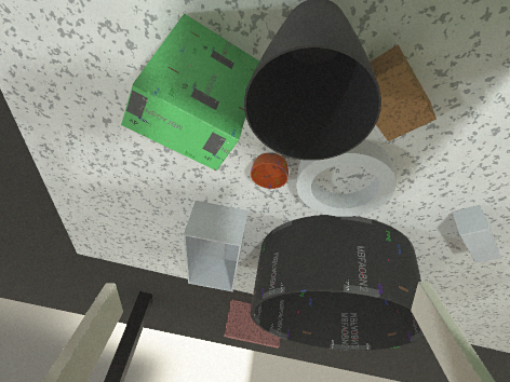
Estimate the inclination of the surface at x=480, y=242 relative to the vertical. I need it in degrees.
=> 90°
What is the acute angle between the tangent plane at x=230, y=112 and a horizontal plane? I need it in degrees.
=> 90°
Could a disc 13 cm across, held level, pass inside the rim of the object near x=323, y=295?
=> Yes
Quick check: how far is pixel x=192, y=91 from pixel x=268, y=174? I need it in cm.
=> 19 cm
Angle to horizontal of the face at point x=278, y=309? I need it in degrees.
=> 90°
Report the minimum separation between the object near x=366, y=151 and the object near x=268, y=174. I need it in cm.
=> 1 cm
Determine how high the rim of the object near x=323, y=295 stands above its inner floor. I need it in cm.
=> 10 cm
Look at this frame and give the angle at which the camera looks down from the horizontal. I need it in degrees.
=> 39°
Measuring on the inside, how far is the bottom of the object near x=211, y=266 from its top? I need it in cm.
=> 6 cm
